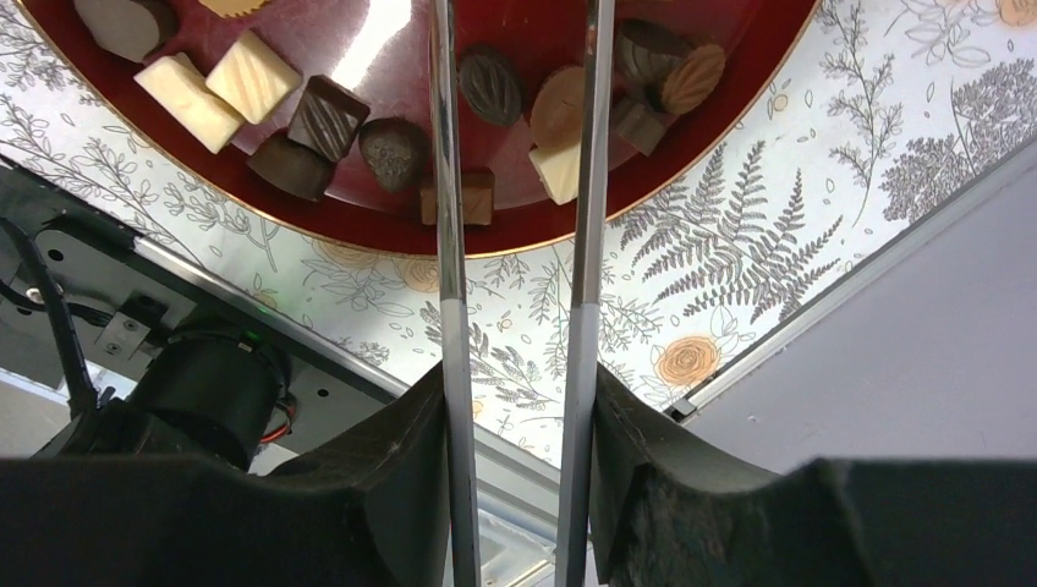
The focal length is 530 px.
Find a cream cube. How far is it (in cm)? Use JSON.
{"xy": [253, 78], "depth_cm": 20.2}
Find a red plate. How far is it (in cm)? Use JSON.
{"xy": [357, 43], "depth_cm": 21.5}
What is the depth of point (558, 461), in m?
0.38
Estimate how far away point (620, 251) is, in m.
0.29
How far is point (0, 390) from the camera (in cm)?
28.9
